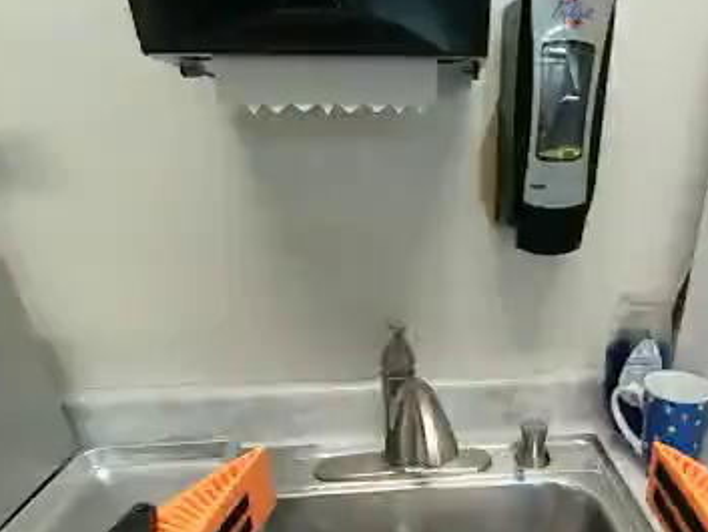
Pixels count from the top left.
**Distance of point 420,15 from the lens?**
43.7 cm.

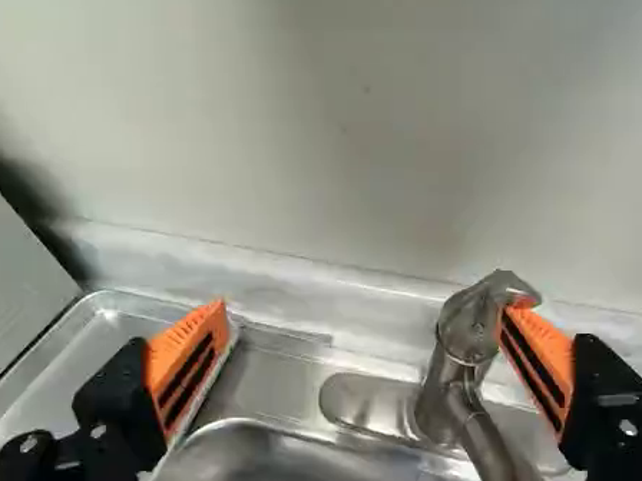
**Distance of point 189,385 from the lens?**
15.3 cm.

